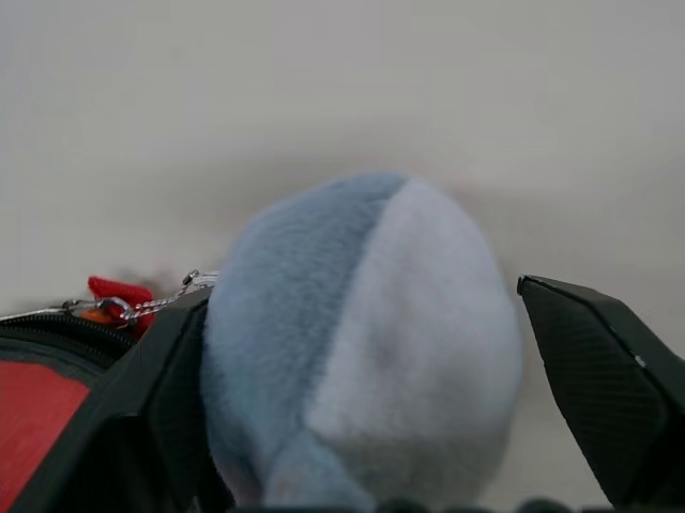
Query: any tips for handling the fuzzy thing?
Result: Grip gently, it's soft and squishable.
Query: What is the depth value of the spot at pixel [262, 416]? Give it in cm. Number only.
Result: 6.6
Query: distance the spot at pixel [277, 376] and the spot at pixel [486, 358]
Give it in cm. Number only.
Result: 4.1
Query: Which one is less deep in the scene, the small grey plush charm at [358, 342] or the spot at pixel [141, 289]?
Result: small grey plush charm at [358, 342]
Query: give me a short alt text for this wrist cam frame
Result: A blue-grey and white plush between black gripper fingers, with a red and black zippered item at the left.
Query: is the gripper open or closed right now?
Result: The gripper is open, with its two fingers apart.
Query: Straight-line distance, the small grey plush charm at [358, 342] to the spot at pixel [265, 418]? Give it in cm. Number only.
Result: 1.9
